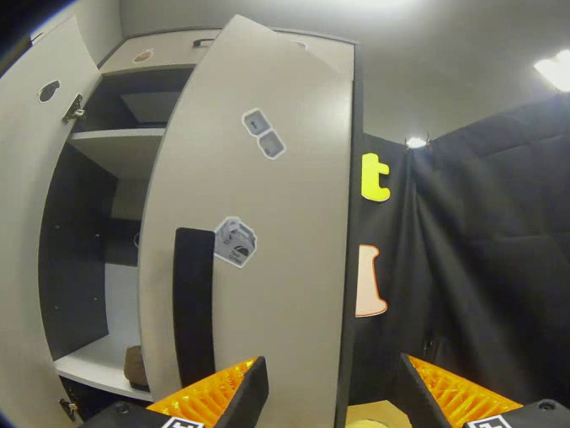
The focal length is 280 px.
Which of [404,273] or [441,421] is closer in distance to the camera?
[441,421]

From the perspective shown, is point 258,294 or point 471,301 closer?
point 258,294

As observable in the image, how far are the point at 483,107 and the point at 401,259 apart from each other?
3.394ft

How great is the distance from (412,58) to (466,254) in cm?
116.7

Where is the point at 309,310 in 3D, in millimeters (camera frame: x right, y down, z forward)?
(22, 106, 246)

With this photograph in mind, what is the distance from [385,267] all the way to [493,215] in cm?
53.3

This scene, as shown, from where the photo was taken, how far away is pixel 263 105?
0.883 ft

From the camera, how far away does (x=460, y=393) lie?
0.236 feet

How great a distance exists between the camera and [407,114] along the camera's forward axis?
1274 mm

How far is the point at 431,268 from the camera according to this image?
107.2cm

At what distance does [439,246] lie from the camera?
105.6cm

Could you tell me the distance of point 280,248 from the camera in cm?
24.8

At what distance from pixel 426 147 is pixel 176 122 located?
137.8 centimetres

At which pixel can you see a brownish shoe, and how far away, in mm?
(134, 366), 291 mm

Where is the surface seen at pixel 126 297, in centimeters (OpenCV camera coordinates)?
(-40.3, 21.2, 55.5)

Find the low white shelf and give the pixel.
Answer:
(87, 372)

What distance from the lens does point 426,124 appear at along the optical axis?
50.98 inches

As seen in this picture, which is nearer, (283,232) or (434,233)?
(283,232)

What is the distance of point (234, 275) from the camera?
0.728 feet

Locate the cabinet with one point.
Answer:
[129, 49]
